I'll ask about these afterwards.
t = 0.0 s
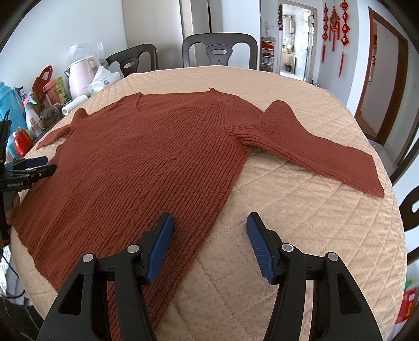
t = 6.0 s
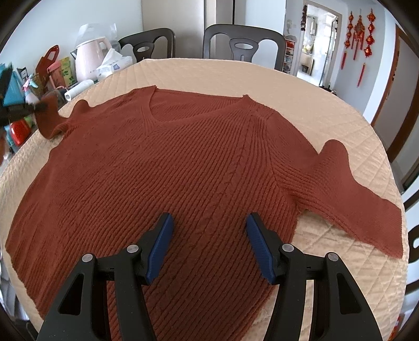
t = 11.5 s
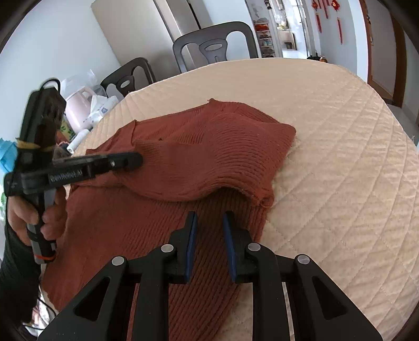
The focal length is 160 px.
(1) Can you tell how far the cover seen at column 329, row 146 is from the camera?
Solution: About 0.145 metres.
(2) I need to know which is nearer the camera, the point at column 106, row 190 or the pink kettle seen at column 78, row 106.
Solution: The point at column 106, row 190.
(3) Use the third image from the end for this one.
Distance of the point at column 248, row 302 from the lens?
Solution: About 0.081 metres.
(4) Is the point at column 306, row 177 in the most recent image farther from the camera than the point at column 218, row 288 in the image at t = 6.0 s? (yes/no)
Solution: Yes.
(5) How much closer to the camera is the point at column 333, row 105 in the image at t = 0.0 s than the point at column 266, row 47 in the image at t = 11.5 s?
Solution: 1.964 metres.
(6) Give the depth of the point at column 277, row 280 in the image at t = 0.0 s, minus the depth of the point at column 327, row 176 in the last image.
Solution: -0.066 metres.
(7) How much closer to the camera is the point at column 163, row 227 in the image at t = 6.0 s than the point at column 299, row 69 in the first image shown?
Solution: 3.037 metres.
